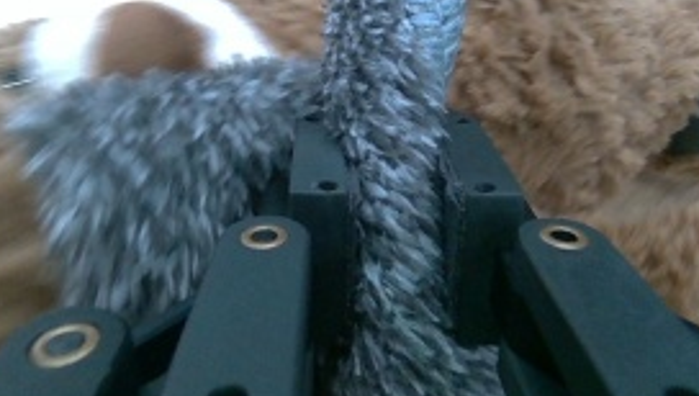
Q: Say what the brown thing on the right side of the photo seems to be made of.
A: soft, fluffy plush fabric
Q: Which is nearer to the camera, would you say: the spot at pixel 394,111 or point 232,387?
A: Closer: point 232,387
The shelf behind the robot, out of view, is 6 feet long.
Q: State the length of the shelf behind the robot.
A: 6 feet
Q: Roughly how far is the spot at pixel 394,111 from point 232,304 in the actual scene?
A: Roughly 0.047 m.
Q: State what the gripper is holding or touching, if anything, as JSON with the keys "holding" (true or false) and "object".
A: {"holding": true, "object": "grey furry plush item"}
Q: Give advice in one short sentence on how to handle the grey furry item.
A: Grip it gently but firmly, and avoid tugging so the fur and seams don't tear.
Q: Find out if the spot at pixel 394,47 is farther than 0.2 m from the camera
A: nope
